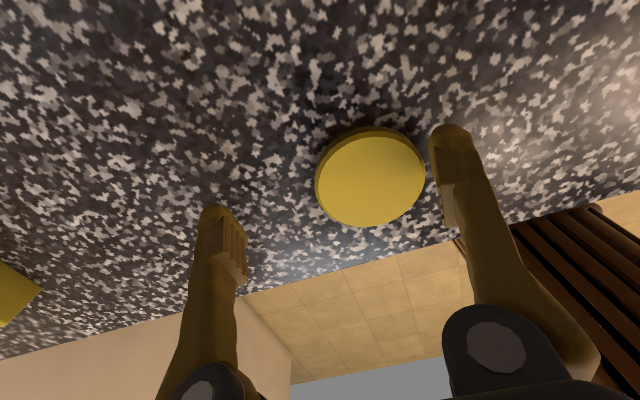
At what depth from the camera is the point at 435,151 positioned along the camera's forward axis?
10.8 centimetres

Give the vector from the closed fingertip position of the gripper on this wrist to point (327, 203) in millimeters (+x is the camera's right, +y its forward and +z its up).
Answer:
(0, 12, -8)

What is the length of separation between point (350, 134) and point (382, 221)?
56 mm

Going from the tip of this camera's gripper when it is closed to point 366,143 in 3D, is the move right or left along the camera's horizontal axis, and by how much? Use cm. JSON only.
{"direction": "right", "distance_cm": 1.9}

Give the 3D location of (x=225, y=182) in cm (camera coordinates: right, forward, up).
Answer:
(-5.4, 15.0, 1.0)

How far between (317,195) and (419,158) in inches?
2.22

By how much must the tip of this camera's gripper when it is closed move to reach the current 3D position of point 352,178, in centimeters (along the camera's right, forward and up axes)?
(1.3, 0.4, 0.6)

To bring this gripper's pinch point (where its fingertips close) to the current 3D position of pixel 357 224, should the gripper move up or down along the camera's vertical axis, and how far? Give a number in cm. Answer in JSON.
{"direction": "down", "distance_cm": 2.0}

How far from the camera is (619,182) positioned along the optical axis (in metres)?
0.16

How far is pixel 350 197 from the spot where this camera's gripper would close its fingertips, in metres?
0.02

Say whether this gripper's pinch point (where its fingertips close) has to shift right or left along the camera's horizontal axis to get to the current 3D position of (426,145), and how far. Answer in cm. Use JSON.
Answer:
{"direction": "right", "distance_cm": 5.3}

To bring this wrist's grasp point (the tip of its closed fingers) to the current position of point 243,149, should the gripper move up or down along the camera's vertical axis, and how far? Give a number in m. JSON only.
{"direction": "up", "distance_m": 0.021}

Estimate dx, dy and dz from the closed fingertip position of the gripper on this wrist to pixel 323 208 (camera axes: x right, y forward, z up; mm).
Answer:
(-2, 16, -10)

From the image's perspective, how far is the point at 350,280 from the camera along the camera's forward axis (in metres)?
1.61

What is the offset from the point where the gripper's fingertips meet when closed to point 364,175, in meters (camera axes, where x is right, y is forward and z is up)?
(0.019, 0.003, 0.007)

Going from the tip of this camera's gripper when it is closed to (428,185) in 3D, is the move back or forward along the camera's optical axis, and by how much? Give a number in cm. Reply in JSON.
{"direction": "forward", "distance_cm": 1.9}

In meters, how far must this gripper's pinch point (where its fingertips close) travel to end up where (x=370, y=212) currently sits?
0.03

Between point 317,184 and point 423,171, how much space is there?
5.6 cm

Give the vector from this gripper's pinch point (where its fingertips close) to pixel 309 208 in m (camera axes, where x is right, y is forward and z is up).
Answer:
(-0.010, 0.026, -0.011)

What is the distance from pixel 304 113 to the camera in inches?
5.10
